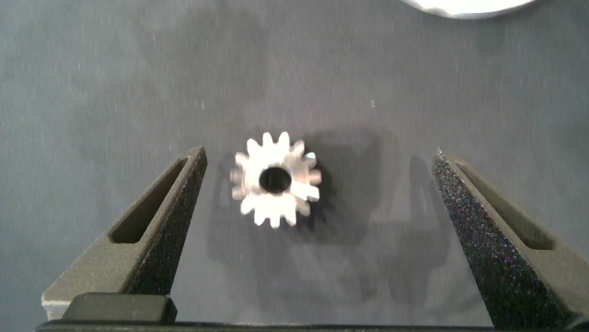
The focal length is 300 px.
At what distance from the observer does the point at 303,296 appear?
168mm

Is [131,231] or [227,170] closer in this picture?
[131,231]

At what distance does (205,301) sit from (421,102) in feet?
0.533

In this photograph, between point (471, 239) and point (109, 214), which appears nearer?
point (471, 239)

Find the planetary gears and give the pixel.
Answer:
[274,181]

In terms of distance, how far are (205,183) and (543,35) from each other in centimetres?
19.4

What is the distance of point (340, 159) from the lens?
16.1cm

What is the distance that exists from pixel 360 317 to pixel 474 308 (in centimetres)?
6.3

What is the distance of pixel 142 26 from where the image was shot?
0.157m

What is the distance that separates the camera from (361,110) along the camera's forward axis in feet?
0.521

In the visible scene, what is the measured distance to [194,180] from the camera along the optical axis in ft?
0.367

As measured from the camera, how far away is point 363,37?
15.6 centimetres

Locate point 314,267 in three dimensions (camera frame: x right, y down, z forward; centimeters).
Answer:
(1.1, 5.7, 16.7)

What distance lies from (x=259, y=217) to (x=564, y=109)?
6.65 inches

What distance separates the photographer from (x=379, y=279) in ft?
0.544

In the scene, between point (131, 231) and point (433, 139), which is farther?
point (433, 139)

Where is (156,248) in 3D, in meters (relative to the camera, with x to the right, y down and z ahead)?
(-0.037, 0.022, 0.079)

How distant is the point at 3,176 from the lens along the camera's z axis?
0.549 ft
